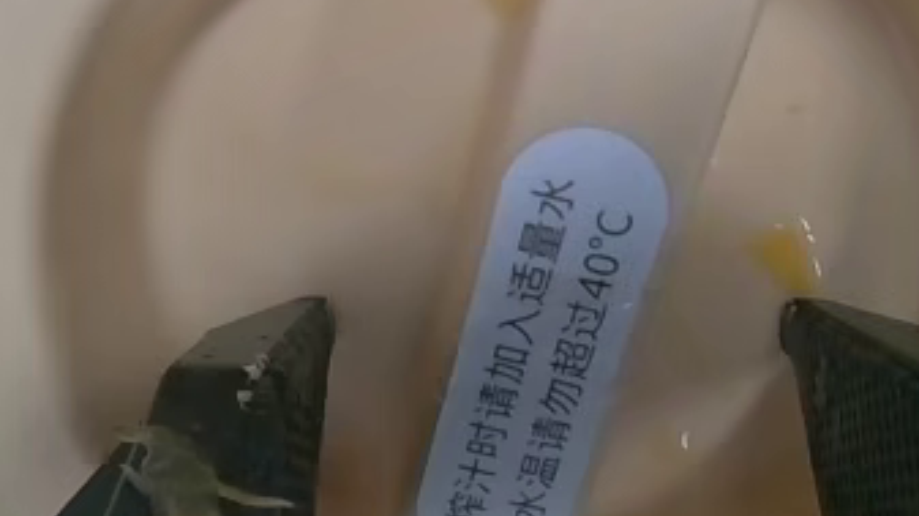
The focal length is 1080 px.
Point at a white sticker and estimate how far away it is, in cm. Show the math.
Location: (582, 206)
Opposite edges: (464, 330), (616, 373)
Span in pixels = √((616 − 464)² + (373 − 330)²) = 158 px
Physical span ≈ 1.3 cm
Depth = focal length × physical span ÷ span in pixels = 1080 × 1.3 ÷ 158 = 8.9 cm
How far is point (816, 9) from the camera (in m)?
0.099
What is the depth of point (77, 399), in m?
0.093
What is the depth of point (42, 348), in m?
0.092
